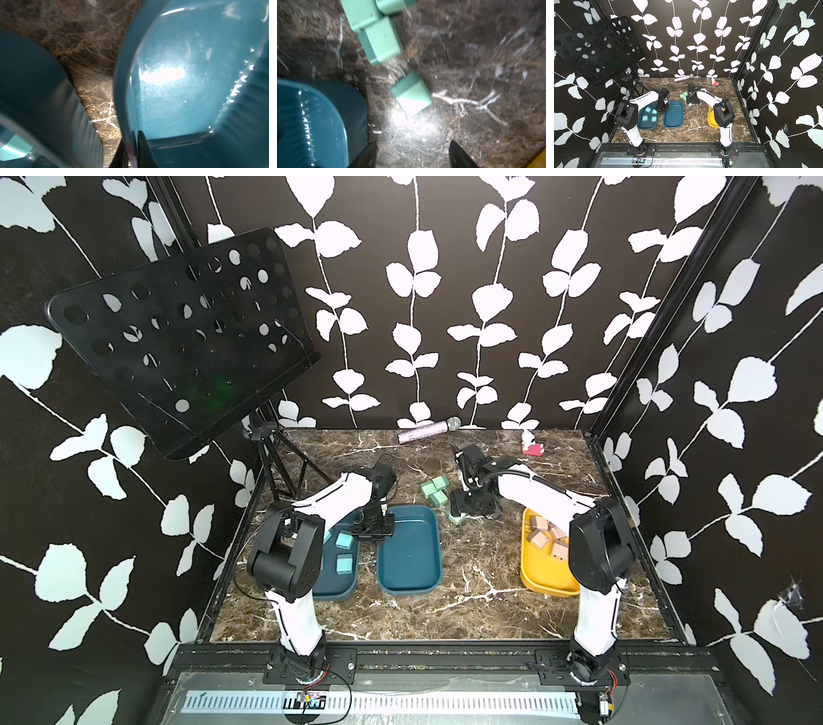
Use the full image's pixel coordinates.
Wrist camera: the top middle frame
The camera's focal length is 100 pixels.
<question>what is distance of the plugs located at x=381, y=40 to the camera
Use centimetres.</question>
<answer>Roughly 12.7 centimetres from the viewpoint.</answer>
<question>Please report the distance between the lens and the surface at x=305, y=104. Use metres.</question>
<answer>Around 0.196 metres.</answer>
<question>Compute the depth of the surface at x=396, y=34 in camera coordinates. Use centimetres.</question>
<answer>I'd say 13.0 centimetres.</answer>
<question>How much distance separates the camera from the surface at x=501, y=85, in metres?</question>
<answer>Somewhere near 0.138 metres.</answer>
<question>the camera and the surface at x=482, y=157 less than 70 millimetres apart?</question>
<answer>No</answer>
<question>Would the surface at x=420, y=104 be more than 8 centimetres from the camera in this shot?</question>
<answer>Yes</answer>
